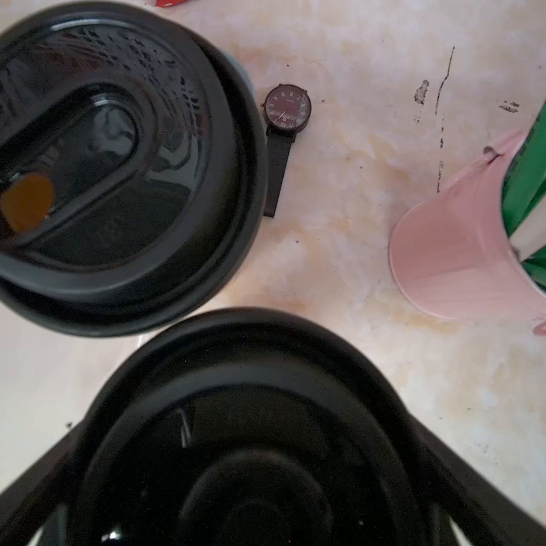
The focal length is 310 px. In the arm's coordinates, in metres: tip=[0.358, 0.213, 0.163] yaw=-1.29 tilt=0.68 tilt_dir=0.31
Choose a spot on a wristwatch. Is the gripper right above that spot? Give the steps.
Wristwatch: pixel (285, 116)
Where the gripper would land: (247, 379)
Error right in the image: about 0.032 m
Error up in the image: about 0.202 m
Image right, in the arm's axes = (cos(yaw), sin(yaw)) = (cos(-1.29), sin(-1.29)) = (0.277, -0.961)
Image up, in the arm's axes = (-sin(yaw), cos(yaw)) = (0.961, 0.277)
Move = error right * image right + error up * image up = 0.032 * (0.277, -0.961) + 0.202 * (0.961, 0.277) = (0.203, 0.025) m
Target = tip + move = (0.358, 0.213) + (0.203, 0.025) = (0.561, 0.238) m
Distance to move = sqrt(0.203^2 + 0.025^2) = 0.205 m
Lined up (within 0.02 m)? 0.205 >= 0.02, so no
